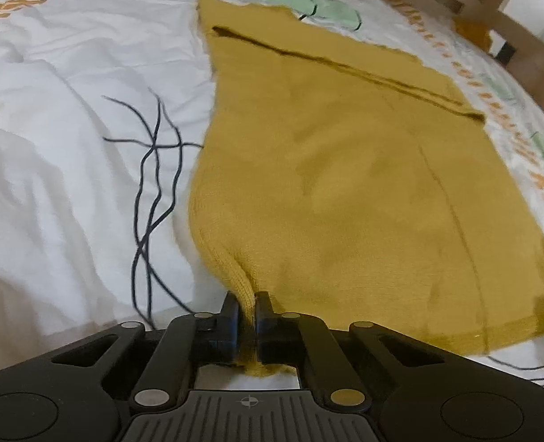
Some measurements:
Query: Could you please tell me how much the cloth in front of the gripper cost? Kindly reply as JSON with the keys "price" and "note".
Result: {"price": null, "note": "I'm sorry, but the photo doesn't show what the cloth cost, so I can't tell."}
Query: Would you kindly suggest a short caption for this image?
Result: Gripper at a yellow cloth's edge
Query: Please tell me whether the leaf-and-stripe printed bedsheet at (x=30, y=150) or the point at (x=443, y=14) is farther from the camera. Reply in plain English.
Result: That's the point at (x=443, y=14).
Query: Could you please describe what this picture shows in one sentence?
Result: A mustard-yellow cloth with dark edging lies spread over a white printed sheet, with the dark jaws of a gripper at the bottom of the view and a bit of the cloth bunched up between them.
